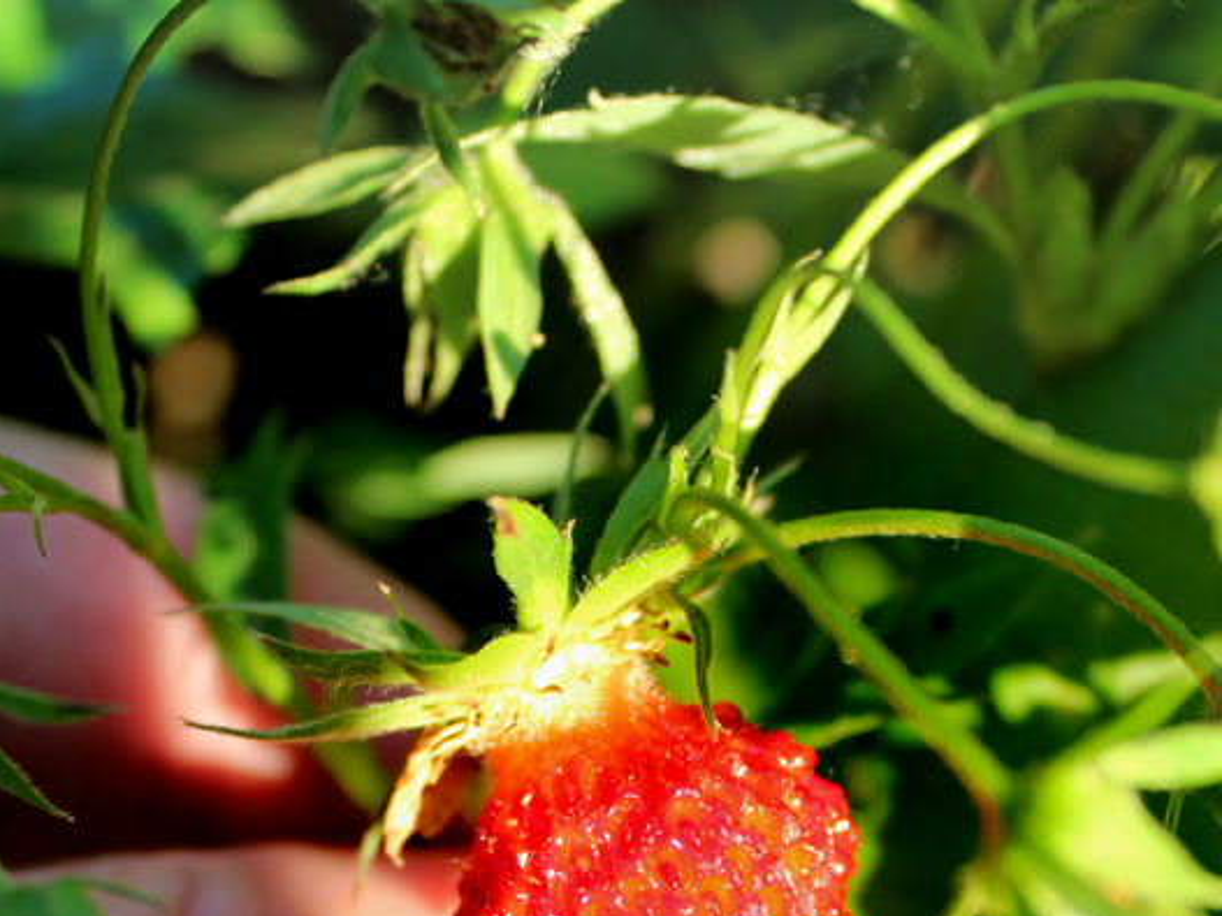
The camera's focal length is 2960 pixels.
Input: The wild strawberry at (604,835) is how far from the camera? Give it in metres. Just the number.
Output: 0.14
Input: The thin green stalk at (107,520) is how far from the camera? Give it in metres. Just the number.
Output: 0.13
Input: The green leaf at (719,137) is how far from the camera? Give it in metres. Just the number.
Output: 0.14
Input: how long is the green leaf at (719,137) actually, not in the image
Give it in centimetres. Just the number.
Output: 2
